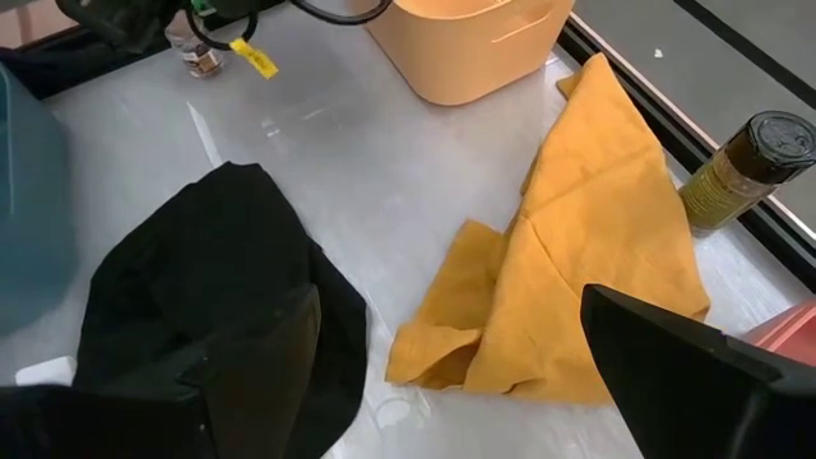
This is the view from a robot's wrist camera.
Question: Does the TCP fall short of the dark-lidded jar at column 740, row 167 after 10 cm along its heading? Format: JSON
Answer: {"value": true}

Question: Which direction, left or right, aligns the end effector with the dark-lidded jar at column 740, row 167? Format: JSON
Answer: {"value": "right"}

